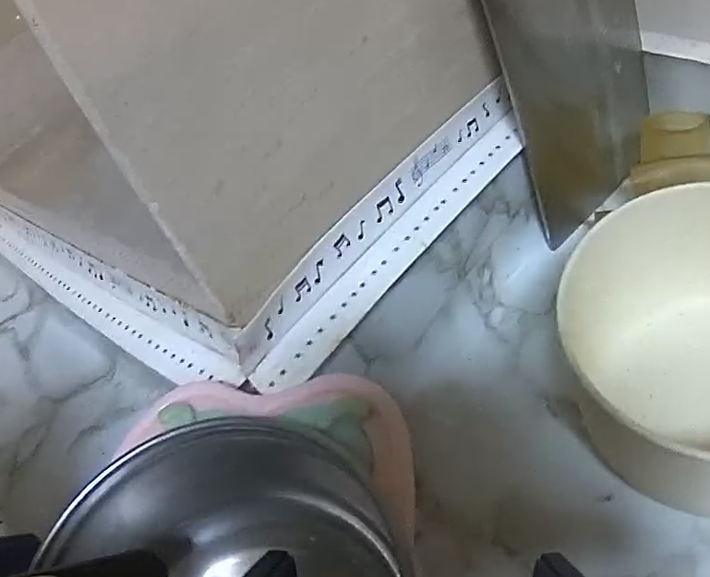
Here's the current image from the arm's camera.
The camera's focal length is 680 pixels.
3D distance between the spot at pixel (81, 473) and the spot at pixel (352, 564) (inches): 7.5
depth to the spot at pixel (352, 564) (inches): 6.5
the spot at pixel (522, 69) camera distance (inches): 9.6
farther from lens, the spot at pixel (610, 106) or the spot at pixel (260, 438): spot at pixel (610, 106)
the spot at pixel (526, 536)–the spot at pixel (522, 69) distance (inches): 6.6
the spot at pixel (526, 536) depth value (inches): 8.3
